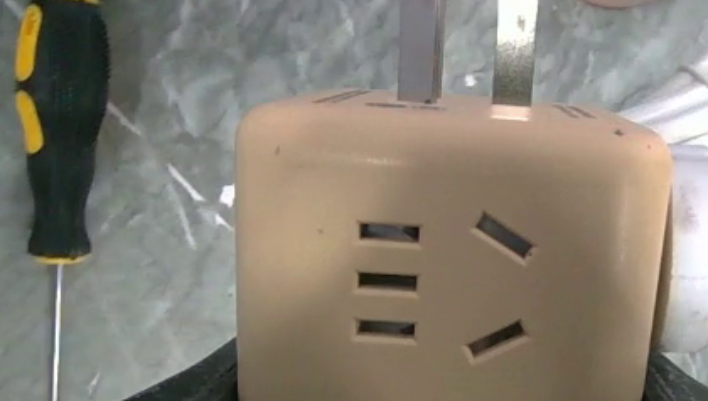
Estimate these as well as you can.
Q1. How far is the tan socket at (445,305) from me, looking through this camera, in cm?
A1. around 9.0 cm

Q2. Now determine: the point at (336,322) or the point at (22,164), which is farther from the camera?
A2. the point at (22,164)

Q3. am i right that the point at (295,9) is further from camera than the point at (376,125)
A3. yes

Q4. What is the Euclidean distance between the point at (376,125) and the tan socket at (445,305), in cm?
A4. around 2.4 cm

